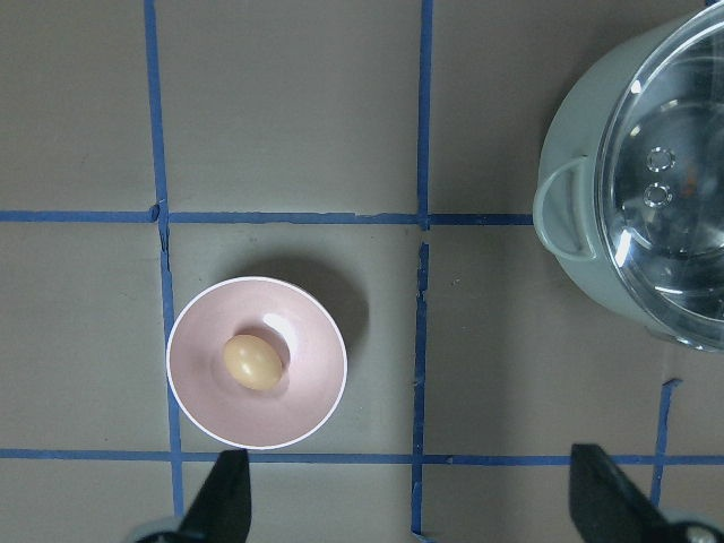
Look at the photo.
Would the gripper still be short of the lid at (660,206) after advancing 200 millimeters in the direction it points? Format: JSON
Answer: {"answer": true}
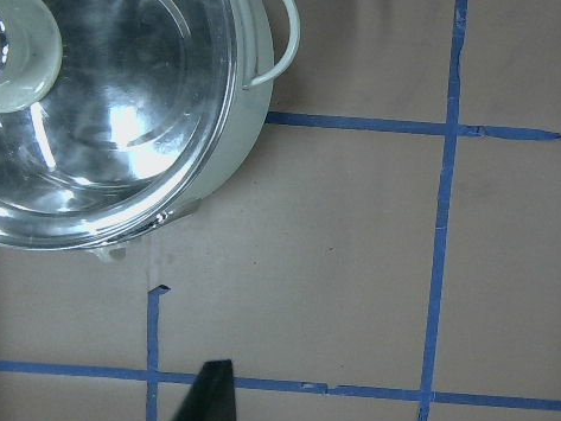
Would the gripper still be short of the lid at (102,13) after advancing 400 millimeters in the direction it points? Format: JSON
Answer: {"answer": false}
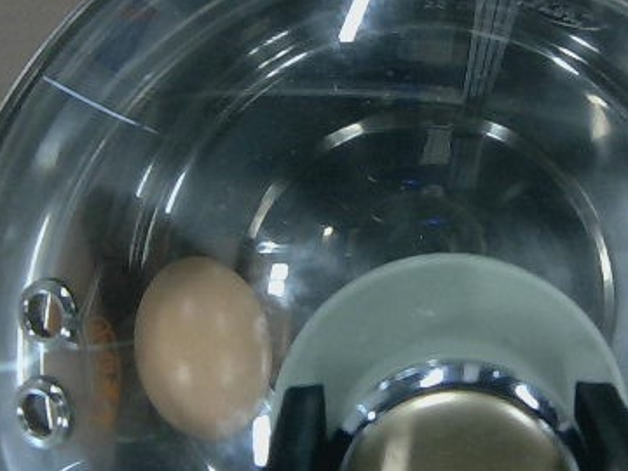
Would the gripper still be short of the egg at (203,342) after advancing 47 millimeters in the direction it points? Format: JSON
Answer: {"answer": true}
